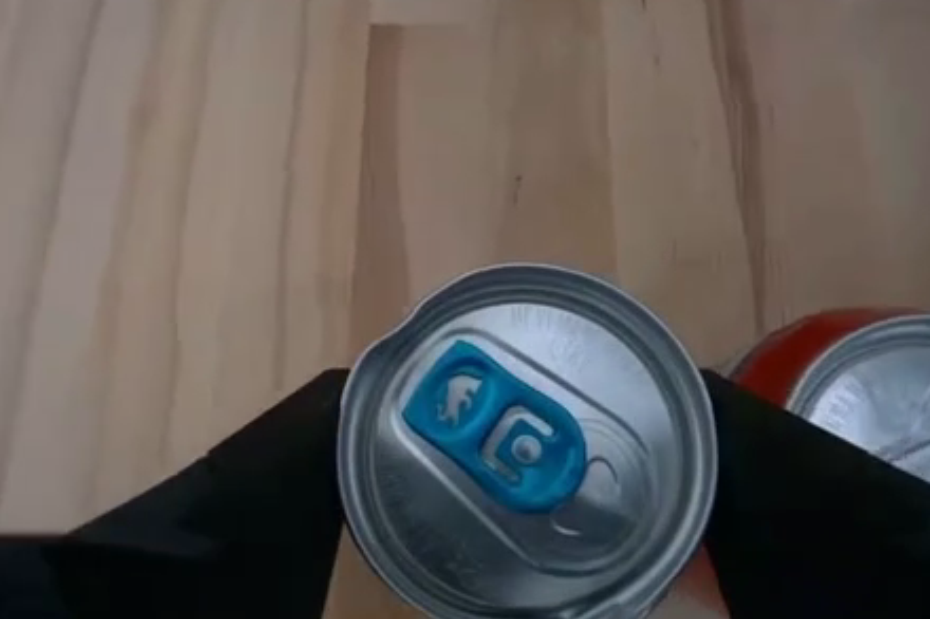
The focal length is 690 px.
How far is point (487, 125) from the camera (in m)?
0.248
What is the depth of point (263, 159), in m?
0.247
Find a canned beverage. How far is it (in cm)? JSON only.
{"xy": [529, 429], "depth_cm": 8.9}
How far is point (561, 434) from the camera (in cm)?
8.8
